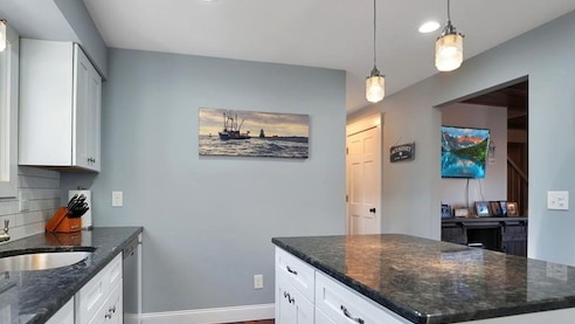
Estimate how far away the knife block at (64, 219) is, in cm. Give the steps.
Edge pixels: (45, 224), (82, 224)
True size ≈ 25.7 cm
Size in the image = 82 − 45 = 37 px
Focal length ≈ 310 px
Distance = focal length × true size / size in the image = 310 × 25.7 / 37 = 215.3 cm
